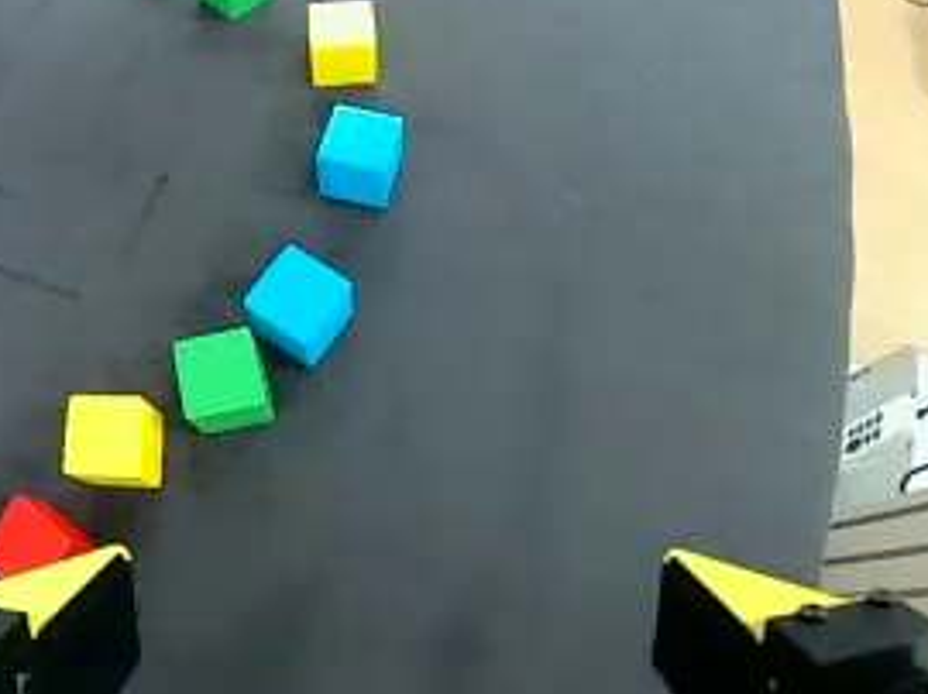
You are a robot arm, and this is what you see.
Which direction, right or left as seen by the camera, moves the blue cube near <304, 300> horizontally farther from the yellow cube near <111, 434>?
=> right
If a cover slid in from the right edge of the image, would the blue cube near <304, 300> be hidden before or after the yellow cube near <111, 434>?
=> before
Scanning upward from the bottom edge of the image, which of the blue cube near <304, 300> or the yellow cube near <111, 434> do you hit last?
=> the blue cube
